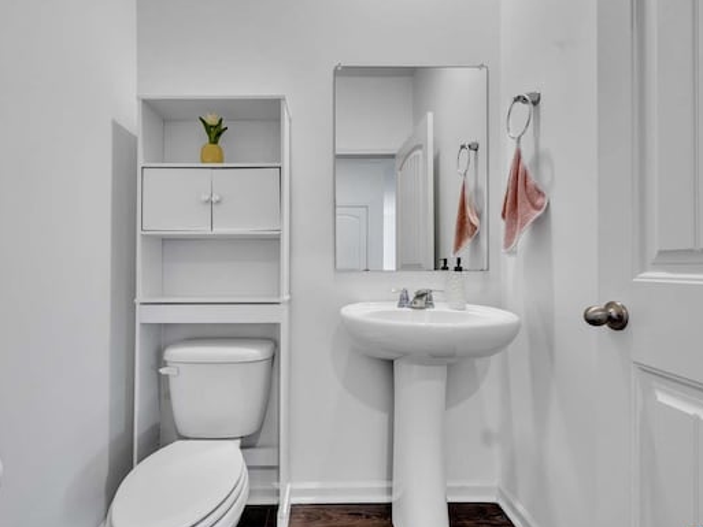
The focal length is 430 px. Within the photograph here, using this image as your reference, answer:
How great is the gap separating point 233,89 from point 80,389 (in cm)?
128

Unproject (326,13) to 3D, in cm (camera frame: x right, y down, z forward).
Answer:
(-11, -106, 180)

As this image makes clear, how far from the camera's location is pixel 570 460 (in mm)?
1352

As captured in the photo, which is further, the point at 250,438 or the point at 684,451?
the point at 250,438

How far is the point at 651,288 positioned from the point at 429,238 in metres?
1.15

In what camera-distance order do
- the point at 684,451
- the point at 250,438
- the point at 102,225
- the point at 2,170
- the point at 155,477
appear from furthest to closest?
the point at 250,438 > the point at 102,225 > the point at 155,477 > the point at 2,170 > the point at 684,451

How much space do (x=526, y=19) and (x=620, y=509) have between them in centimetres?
159

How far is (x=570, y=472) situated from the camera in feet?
4.44

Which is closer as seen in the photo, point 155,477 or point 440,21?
point 155,477

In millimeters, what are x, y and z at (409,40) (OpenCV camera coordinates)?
(239, -946, 1835)

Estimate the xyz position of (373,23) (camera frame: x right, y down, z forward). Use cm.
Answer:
(9, -101, 182)

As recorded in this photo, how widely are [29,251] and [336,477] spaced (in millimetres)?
1418

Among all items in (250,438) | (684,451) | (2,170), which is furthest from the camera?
(250,438)

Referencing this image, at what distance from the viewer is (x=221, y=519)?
1106 mm

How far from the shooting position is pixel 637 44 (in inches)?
29.2

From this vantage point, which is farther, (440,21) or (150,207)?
(440,21)

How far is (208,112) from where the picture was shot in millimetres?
1715

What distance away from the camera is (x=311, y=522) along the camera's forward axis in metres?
1.66

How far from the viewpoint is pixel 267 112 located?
1.76m

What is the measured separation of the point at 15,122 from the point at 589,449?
178 centimetres

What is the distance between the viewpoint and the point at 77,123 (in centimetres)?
131

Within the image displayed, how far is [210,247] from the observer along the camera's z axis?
1.80m

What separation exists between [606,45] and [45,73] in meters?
1.37
